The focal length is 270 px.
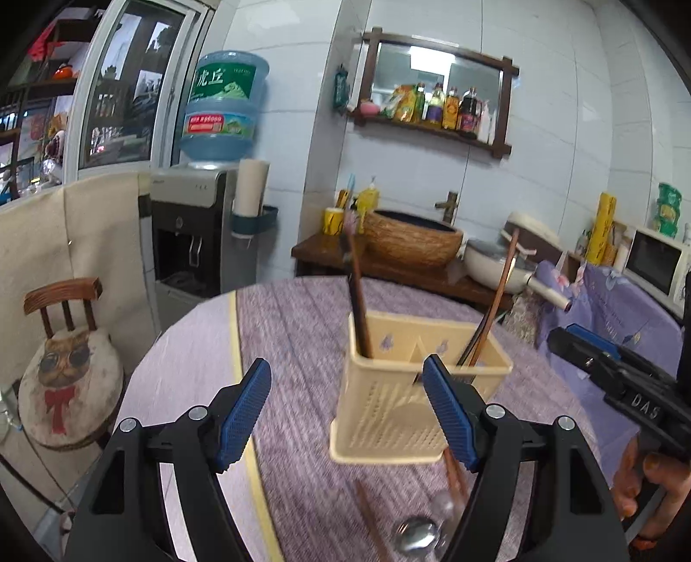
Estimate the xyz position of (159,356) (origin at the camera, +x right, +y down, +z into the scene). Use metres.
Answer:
(-0.276, 0.097, 0.312)

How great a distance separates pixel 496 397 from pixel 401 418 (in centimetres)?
25.7

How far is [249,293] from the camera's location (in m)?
0.526

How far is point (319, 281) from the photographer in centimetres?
64.2

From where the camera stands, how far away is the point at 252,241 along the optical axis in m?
0.911

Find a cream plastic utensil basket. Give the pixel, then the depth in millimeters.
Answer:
(414, 389), 186 millimeters

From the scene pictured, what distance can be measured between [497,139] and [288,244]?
1.028 m

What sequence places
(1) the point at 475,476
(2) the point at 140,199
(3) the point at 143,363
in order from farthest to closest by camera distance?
(2) the point at 140,199
(3) the point at 143,363
(1) the point at 475,476

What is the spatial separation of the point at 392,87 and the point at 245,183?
2.855 ft

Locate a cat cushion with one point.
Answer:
(64, 381)

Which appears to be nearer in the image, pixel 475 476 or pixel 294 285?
pixel 475 476

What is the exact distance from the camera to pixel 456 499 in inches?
7.91

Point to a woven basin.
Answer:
(410, 241)

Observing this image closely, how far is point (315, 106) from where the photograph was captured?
28.65 inches

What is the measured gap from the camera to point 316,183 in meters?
0.958

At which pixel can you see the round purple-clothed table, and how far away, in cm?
(293, 337), 42.9 cm

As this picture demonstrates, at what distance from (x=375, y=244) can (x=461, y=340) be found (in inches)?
26.95

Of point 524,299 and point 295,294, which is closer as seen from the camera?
point 295,294

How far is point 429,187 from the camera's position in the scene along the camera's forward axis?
3.639 ft

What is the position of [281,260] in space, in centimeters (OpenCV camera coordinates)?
(-24.3, -11.1, 97.6)

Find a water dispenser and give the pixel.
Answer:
(194,233)

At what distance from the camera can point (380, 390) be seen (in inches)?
7.29
